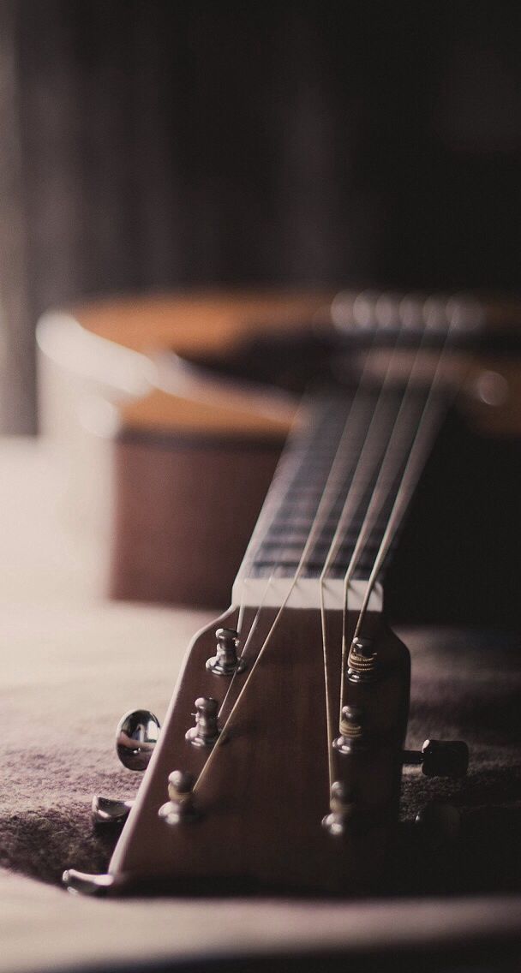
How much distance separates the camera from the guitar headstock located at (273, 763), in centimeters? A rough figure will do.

48

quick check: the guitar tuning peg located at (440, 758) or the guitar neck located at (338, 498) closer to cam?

guitar tuning peg

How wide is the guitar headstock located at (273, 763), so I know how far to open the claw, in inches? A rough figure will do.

3

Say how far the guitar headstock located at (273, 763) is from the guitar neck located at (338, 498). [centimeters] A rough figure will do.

26

